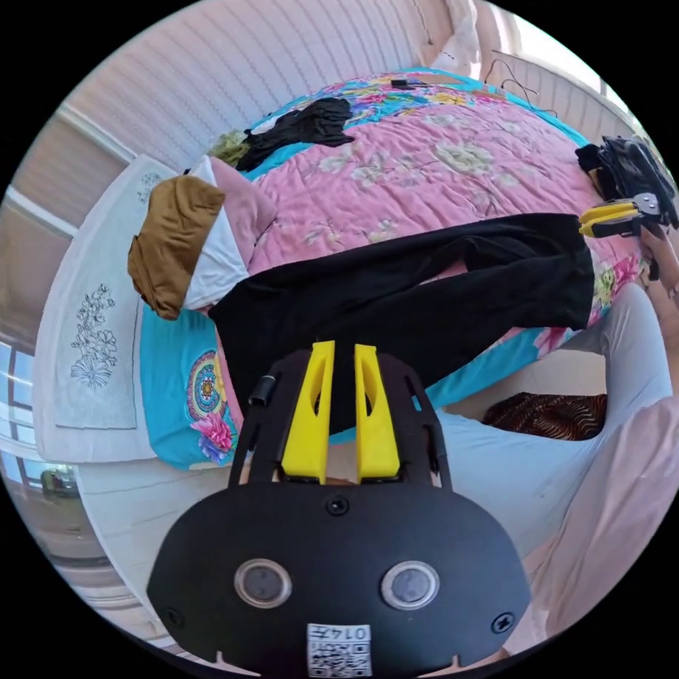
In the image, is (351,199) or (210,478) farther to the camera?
(210,478)

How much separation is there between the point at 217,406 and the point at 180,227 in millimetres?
446

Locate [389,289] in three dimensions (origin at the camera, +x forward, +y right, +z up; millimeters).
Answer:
(354, 89, 89)

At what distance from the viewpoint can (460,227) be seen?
1.040 ft

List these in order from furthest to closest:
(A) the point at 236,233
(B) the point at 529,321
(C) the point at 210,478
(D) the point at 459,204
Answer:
(C) the point at 210,478 → (A) the point at 236,233 → (D) the point at 459,204 → (B) the point at 529,321

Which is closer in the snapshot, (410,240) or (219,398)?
(410,240)

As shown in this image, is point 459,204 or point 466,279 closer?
point 466,279

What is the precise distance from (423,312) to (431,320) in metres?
0.019

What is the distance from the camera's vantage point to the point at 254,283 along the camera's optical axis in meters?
0.427

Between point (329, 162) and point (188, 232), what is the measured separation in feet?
1.563

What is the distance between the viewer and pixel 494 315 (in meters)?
0.283

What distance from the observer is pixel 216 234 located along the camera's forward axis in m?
0.413

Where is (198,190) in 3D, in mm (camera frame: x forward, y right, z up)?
(338, -327, 343)

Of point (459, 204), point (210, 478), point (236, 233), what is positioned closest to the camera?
point (459, 204)

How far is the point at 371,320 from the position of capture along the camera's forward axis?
1.161 ft

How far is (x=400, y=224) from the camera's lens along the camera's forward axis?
1.293 ft

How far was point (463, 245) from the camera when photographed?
304mm

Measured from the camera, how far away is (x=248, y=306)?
1.395 feet

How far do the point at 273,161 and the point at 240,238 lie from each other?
21.05 inches

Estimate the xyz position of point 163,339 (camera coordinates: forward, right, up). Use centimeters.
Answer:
(63.5, -68.5, 0.4)

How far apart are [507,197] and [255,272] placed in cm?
67.1

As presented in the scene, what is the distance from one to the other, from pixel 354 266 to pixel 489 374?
0.336 meters

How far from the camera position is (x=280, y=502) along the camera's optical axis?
4.6 centimetres
